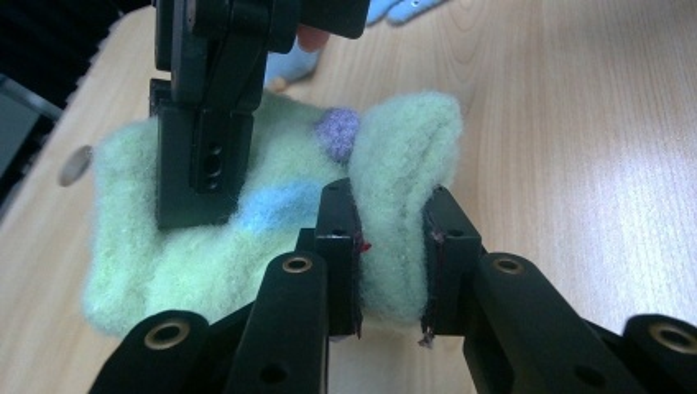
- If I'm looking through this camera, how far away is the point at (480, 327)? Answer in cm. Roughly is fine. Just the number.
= 7
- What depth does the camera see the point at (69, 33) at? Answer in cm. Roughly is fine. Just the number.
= 186
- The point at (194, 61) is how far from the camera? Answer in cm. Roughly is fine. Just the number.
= 10
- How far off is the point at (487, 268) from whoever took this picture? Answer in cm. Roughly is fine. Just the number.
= 7
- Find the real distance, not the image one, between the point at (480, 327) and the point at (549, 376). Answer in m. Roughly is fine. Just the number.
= 0.02
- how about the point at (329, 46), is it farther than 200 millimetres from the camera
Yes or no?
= yes
